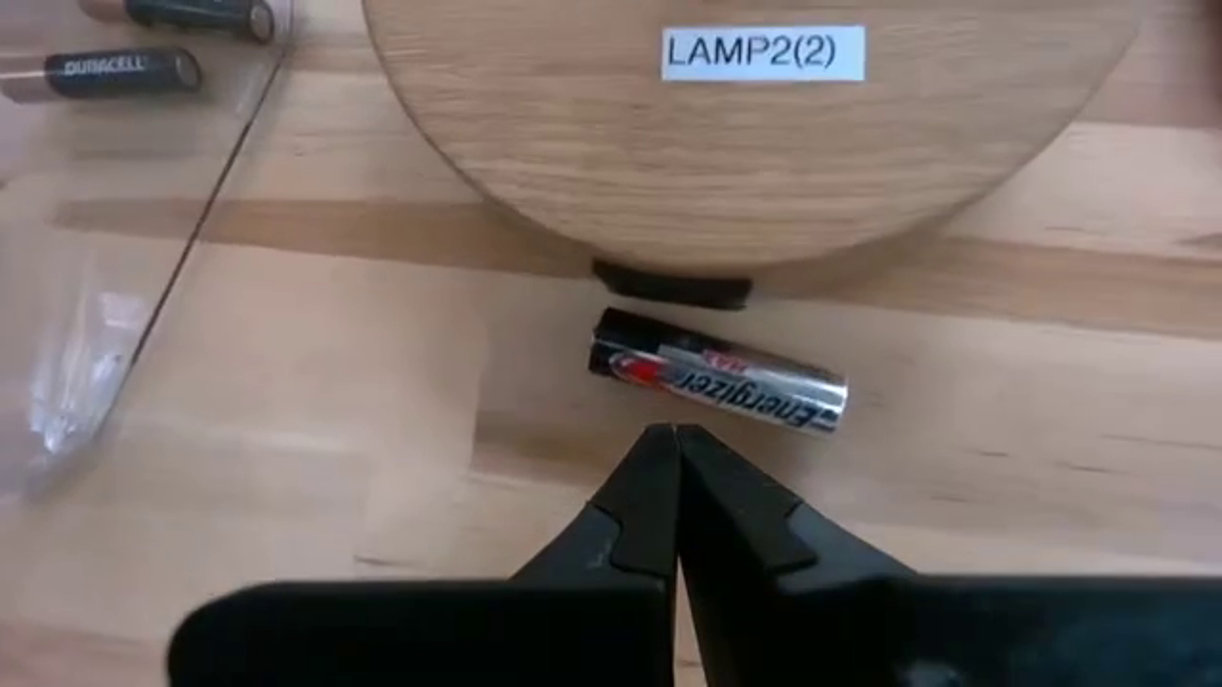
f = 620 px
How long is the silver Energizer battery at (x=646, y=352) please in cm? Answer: Best guess, 5.1 cm.
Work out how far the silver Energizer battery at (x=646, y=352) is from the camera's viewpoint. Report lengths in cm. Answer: 12.5 cm or so.
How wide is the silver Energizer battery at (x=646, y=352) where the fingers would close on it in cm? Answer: Approximately 1.3 cm.
